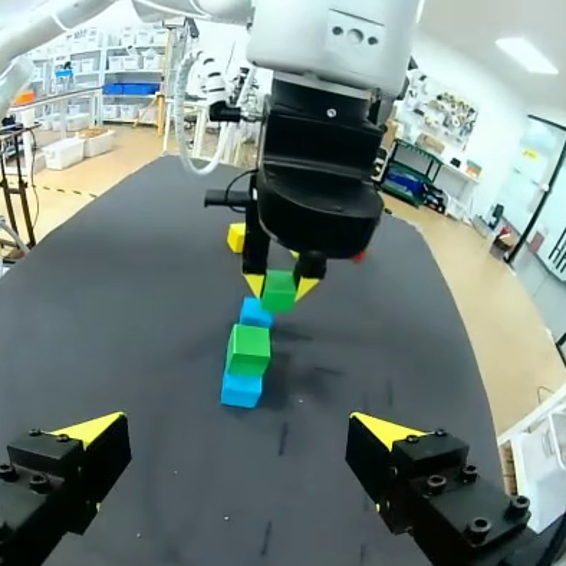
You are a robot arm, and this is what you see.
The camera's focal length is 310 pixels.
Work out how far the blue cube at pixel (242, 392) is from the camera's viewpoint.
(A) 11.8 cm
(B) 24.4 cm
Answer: B
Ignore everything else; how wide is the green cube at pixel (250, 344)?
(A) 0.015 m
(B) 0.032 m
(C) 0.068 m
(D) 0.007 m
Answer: B
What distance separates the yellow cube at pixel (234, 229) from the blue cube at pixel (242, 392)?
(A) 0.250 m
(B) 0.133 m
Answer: A
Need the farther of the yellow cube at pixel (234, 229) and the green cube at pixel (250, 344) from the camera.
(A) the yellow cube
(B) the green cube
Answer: A
